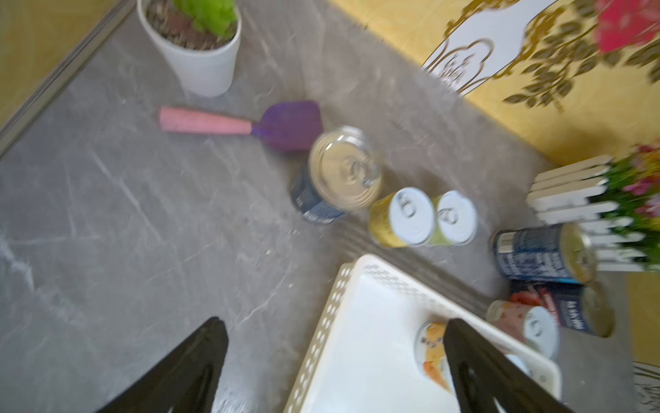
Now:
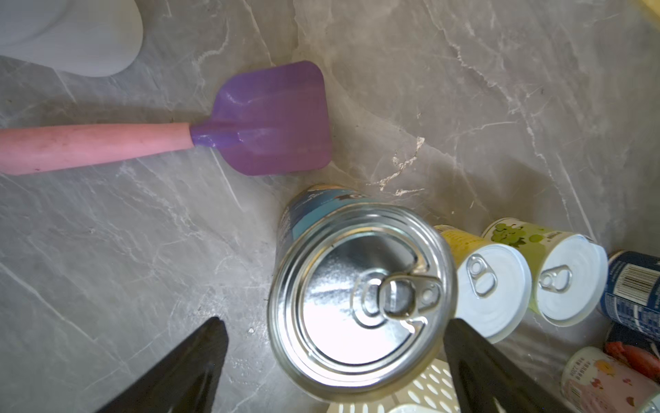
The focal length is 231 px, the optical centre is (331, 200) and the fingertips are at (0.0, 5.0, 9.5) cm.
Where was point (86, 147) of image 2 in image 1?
[203, 121]
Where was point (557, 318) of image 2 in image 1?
[455, 240]
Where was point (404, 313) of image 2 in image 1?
[364, 180]
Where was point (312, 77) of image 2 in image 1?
[314, 108]
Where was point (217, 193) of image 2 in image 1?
[257, 163]
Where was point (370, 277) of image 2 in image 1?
[348, 163]
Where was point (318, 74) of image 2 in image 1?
[317, 107]
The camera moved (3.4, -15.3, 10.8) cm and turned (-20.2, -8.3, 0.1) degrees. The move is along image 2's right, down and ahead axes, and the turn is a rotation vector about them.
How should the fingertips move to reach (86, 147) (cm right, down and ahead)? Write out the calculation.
In image 1: (203, 121)
Lens distortion: small
Without the rotation = (203, 121) rotated by (20.2, 8.3, -0.1) degrees = (223, 24)
Parallax in x = 223 − 86 = 137 px
Pixels from centre = 223 − 331 = -108 px
Depth = (focal length × move right − pixels from centre × move ahead) / parallax = (231 × 3.4 − (-108) × 10.8) / 137 = (785.4 − (-1166.4)) / 137 = 1951.8 / 137 = 14.2 cm
Right of the camera ≈ -15.2 cm
Down from the camera ≈ -3.0 cm
From the fingertips = (right, down, depth) − fingertips = (-15.2, -3.0, 14.2) − (0.0, 5.0, 9.5) = (-15.2, -8.0, 4.7) cm
Between the fingers? no
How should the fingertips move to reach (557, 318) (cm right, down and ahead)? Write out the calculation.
In image 1: (455, 240)
Lens distortion: small
Without the rotation = (455, 240) rotated by (20.2, 8.3, -0.1) degrees = (503, 157)
Parallax in y = 157 − 318 = -161 px
Pixels from centre = 157 − 200 = -43 px
Depth = (focal length × move down − pixels from centre × move ahead) / parallax = (231 × (-15.3) − (-43) × 10.8) / (-161) = (-3534.3 − (-464.4)) / (-161) = -3069.9 / (-161) = 19.1 cm
Right of the camera ≈ 18.8 cm
Down from the camera ≈ 9.2 cm
From the fingertips = (right, down, depth) − fingertips = (18.8, 9.2, 19.1) − (0.0, 5.0, 9.5) = (18.8, 4.2, 9.6) cm
Between the fingers? no
